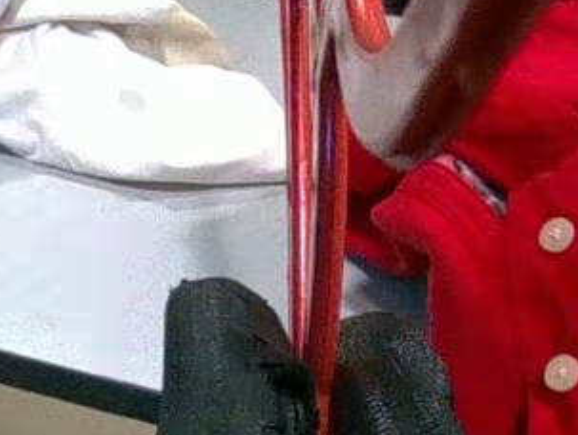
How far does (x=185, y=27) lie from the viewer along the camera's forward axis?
500 millimetres

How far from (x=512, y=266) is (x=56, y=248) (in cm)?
19.2

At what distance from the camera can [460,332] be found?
24.7 cm

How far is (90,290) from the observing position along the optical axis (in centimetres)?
30.9

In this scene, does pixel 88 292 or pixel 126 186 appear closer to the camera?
pixel 88 292

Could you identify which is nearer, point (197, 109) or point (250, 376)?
point (250, 376)

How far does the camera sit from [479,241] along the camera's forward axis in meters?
0.258

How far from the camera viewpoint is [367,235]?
0.348 metres

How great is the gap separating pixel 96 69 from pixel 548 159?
25.7 centimetres

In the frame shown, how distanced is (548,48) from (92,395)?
259 mm

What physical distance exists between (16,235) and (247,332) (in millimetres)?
284

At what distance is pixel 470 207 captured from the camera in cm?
26.9

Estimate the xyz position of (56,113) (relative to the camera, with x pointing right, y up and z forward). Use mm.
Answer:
(-123, 54, 403)

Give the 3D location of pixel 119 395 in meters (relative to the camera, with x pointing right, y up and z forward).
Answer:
(-0.061, -0.064, 0.267)

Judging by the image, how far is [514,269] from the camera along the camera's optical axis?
0.819 feet

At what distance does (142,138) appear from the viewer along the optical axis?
1.328ft

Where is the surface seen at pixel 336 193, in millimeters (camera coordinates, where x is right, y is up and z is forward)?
(5, 3, 87)

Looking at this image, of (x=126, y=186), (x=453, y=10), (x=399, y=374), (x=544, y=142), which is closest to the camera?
(x=453, y=10)

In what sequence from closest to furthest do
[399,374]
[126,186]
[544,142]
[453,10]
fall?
[453,10]
[399,374]
[544,142]
[126,186]

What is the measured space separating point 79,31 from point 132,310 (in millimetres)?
212

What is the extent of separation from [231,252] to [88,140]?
10.8cm

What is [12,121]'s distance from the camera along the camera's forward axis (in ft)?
1.323

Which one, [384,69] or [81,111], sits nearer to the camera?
[384,69]
